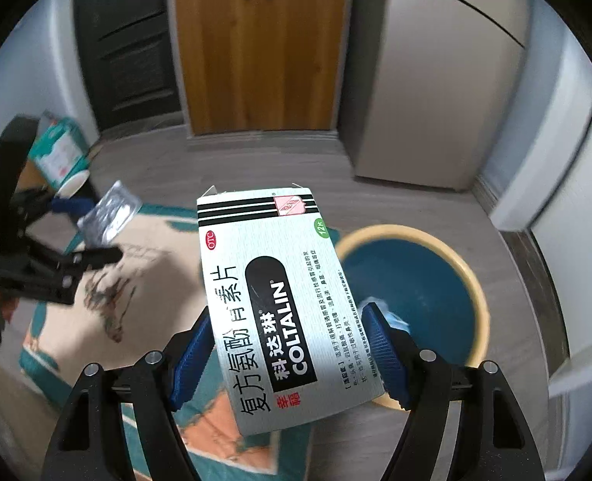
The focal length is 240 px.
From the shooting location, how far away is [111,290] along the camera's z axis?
0.929 feet

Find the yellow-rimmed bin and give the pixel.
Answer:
(473,287)

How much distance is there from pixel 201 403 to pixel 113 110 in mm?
1810

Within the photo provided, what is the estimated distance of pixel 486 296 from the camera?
1.830 ft

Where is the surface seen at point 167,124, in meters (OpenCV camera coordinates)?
(-0.784, -0.719, 1.179)

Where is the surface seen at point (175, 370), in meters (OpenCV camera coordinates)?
(-0.041, 0.044, 0.064)

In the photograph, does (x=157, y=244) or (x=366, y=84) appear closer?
(x=157, y=244)

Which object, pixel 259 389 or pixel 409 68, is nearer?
pixel 259 389

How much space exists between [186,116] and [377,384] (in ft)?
3.407

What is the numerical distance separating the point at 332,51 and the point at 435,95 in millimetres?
385

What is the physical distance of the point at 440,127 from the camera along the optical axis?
62.4cm

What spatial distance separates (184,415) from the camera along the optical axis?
0.617 ft

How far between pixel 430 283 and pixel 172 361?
403mm

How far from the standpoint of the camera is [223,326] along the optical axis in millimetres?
94

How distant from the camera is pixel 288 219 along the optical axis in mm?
126

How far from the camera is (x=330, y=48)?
2.063ft

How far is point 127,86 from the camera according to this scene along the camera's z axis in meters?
0.989

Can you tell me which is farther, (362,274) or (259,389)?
(362,274)

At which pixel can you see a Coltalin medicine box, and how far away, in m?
(280, 302), 0.103 m
